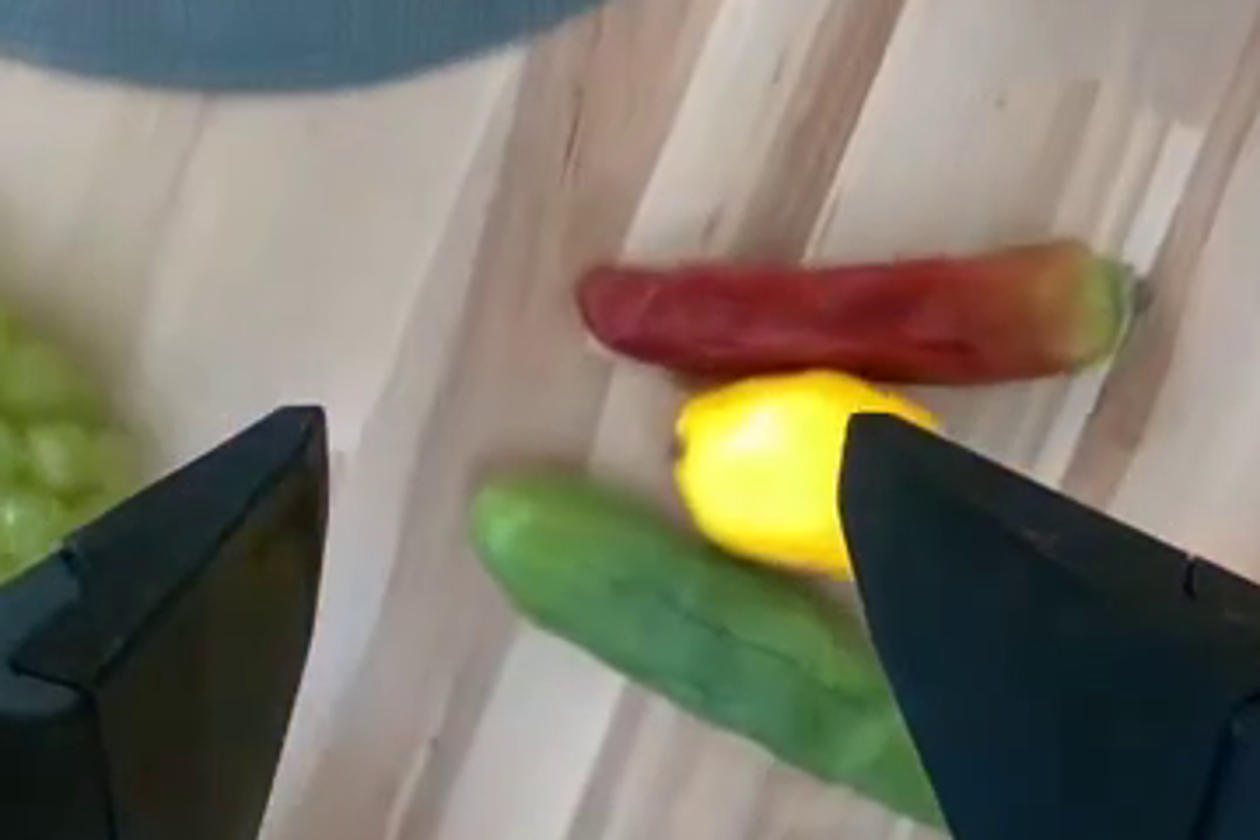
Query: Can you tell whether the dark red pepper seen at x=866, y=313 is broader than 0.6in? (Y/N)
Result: Y
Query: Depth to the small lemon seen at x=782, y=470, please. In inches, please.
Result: The small lemon seen at x=782, y=470 sits about 10.0in away.
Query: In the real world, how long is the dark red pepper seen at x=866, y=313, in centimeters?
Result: 12.9cm end to end.
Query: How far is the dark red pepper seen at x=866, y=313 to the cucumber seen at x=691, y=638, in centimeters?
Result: Close to 8.6cm.
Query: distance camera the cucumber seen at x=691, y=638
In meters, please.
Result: Its depth is about 0.264m.
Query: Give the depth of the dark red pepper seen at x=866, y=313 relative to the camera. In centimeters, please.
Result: The dark red pepper seen at x=866, y=313 sits about 26.5cm away.
